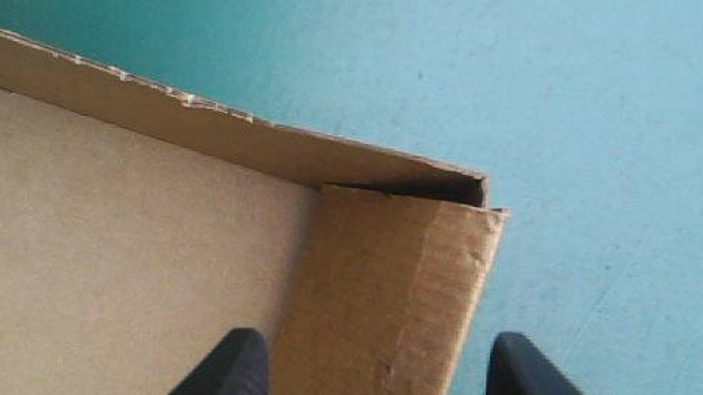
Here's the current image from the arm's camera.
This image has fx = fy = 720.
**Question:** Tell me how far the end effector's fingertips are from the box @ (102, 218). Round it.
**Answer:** Around 20 centimeters, I'd say.

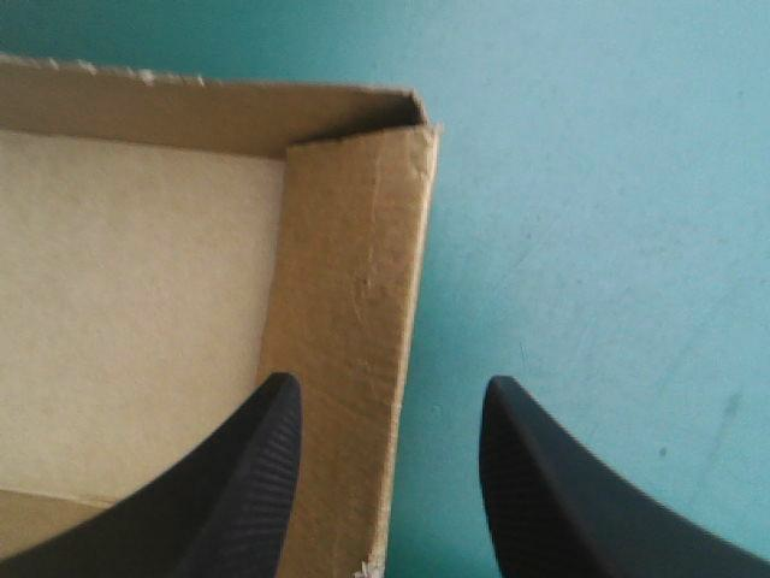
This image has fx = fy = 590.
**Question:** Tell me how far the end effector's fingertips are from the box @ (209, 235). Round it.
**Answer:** Around 18 centimeters, I'd say.

